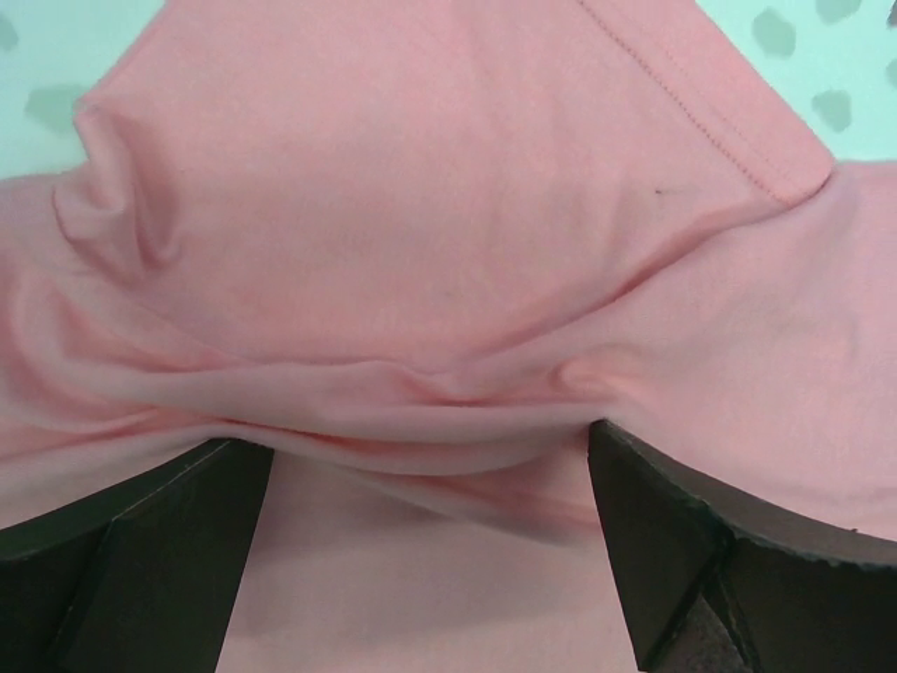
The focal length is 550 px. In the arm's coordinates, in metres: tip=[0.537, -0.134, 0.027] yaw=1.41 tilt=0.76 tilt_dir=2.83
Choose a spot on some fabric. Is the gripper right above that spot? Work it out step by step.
Fabric: at (453, 239)
Spot straight below the gripper: (427, 431)
Gap right in the image ≈ 0.008 m
Gap up in the image ≈ 0.052 m
Image right, in the arm's axes = (cos(yaw), sin(yaw)) = (cos(1.41), sin(1.41)) = (0.160, 0.987)
Image up, in the arm's axes = (-sin(yaw), cos(yaw)) = (-0.987, 0.160)
Move = gap right × image right + gap up × image up = 0.008 × (0.160, 0.987) + 0.052 × (-0.987, 0.160) = (-0.050, 0.016) m
New position = tip + move = (0.537, -0.134) + (-0.050, 0.016) = (0.487, -0.118) m
Distance to move = √((-0.050)² + 0.016²) = 0.052 m
Lined up (within 0.02 m)? 0.052 ≥ 0.02, so no
